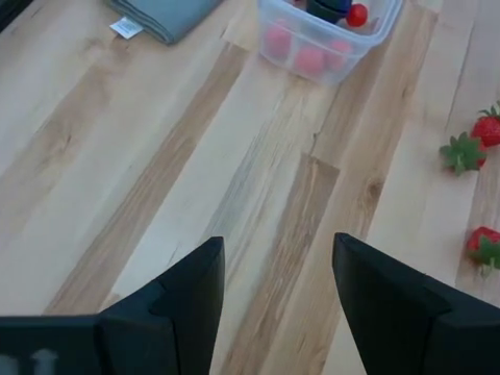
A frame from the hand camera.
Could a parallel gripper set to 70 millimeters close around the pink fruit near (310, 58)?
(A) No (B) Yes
B
